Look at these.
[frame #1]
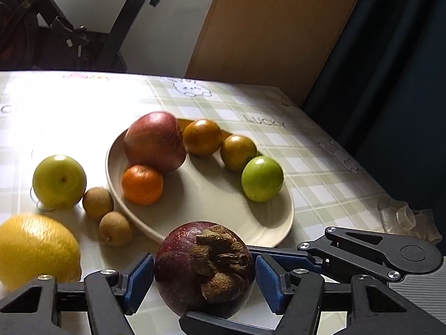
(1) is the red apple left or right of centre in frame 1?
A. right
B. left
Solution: B
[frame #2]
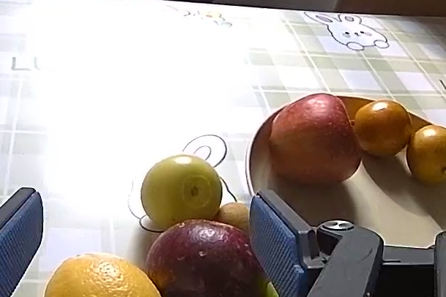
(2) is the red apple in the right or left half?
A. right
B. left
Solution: A
